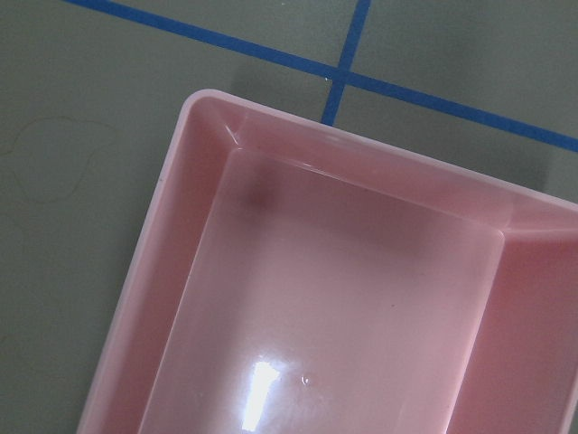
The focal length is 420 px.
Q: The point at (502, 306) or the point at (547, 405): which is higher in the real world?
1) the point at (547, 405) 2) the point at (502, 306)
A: 1
